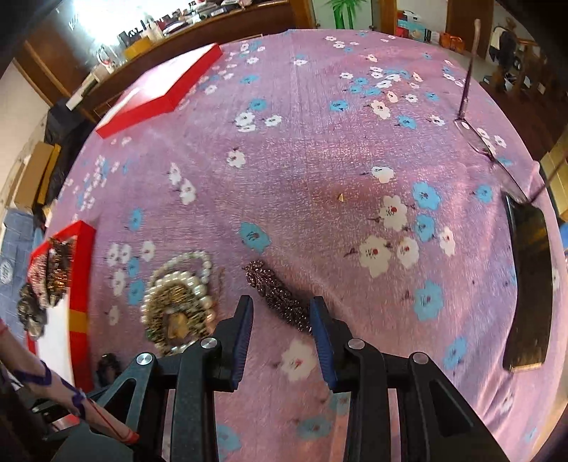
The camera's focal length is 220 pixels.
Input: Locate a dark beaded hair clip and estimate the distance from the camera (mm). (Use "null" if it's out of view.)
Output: <277, 291>, 142 millimeters
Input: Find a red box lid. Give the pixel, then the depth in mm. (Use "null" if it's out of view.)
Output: <159, 92>, 247 millimeters
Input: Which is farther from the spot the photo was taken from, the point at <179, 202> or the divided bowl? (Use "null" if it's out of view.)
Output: null
